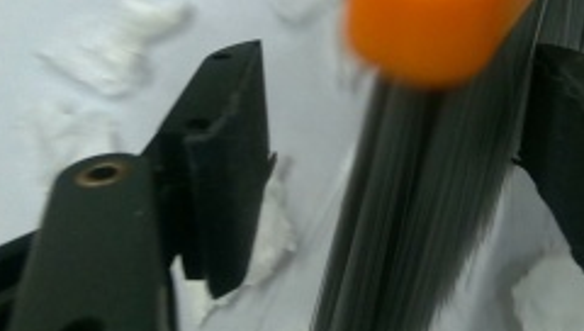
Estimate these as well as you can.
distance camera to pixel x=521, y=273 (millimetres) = 175
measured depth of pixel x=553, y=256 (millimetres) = 169
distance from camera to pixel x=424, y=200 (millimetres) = 101
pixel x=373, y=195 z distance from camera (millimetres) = 100
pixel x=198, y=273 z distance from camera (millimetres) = 94
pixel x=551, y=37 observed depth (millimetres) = 103
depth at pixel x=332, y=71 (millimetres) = 224
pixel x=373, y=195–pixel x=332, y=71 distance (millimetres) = 132
